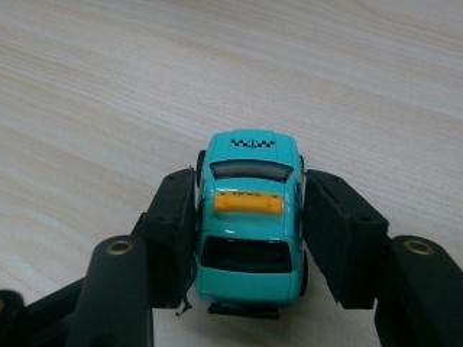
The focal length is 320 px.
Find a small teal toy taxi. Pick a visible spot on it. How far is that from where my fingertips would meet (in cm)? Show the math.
Where the fingertips would meet: pixel (248, 191), depth ≈ 11.2 cm
Small teal toy taxi: pixel (251, 282), depth ≈ 8.4 cm
Forward = object depth − fingertip depth = 8.4 − 11.2 = -2.8 cm
Right of the fingertips ≈ -0.2 cm
Down from the fingertips ≈ 2.3 cm
Straight-line distance = √(forward² + right² + down²) = √((-2.8)² + (-0.2)² + 2.3²) = 3.6 cm
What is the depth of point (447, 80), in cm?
14.7
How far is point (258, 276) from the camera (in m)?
0.084
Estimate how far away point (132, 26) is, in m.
0.173
